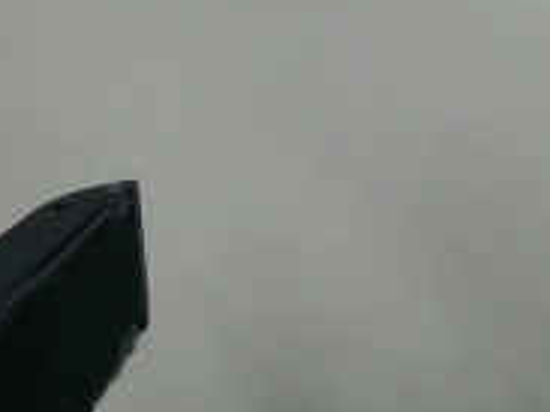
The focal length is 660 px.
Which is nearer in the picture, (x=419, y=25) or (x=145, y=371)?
(x=145, y=371)

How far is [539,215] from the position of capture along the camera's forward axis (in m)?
0.15

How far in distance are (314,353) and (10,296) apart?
0.09 m

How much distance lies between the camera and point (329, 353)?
144 millimetres

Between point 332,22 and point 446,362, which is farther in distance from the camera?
point 332,22

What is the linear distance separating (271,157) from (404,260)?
50 mm

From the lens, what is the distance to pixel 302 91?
0.645ft

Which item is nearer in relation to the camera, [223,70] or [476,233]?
[476,233]

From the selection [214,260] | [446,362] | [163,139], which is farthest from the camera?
[163,139]

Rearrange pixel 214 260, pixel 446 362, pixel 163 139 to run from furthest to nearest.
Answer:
pixel 163 139 > pixel 214 260 > pixel 446 362

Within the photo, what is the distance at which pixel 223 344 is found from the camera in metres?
0.15

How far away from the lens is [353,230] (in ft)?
0.53

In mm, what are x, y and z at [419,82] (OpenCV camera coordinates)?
(43, -37, 189)

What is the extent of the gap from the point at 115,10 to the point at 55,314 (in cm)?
19.4

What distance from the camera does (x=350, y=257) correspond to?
158mm

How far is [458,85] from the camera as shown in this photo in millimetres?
185

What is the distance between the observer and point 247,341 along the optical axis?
15.0cm

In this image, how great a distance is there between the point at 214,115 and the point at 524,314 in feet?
0.35

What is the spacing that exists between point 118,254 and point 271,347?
0.08 m

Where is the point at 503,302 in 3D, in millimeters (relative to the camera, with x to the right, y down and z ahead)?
(51, 22, 142)

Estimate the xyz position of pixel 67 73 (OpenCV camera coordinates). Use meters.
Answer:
(-0.066, -0.044, 0.224)

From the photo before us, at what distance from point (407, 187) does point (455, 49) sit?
5.7 cm

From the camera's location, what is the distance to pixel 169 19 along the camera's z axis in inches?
9.13
